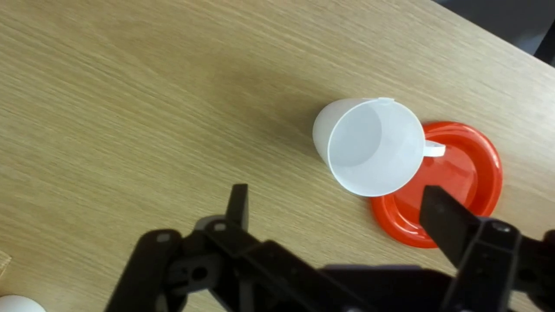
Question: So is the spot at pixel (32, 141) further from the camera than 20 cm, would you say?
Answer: Yes.

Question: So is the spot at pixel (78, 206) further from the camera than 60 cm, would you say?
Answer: No.

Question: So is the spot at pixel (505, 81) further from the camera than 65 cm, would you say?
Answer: No.

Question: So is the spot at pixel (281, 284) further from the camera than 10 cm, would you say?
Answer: No.

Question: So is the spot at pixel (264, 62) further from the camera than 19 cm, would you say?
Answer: Yes.

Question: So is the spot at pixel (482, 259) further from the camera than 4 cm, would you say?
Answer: Yes.

